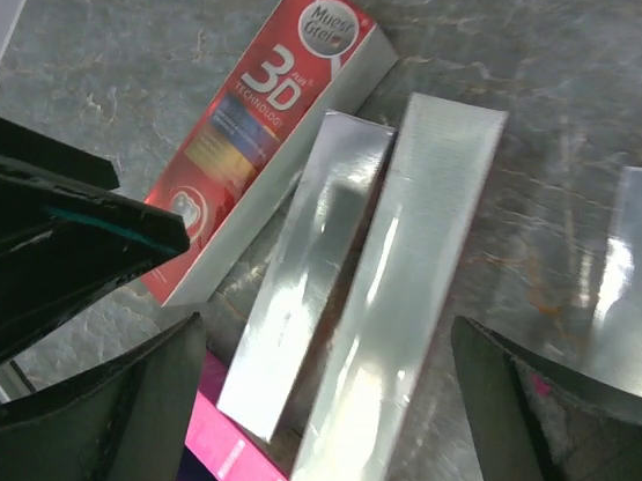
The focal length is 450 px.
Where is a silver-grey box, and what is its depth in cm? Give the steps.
Pixel: (447, 141)
Edge pixels: (348, 298), (434, 327)
Span in pixels = √((434 - 348)² + (327 - 298)²) = 91 px
Real span ≈ 3.8 cm
Distance from the camera = focal length × real span / span in pixels = 450 × 3.8 / 91 = 18.8 cm
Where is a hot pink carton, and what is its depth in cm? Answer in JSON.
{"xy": [244, 471], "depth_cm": 24.6}
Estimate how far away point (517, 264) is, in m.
0.227
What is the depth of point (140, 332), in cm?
33.1
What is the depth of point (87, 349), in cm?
35.3
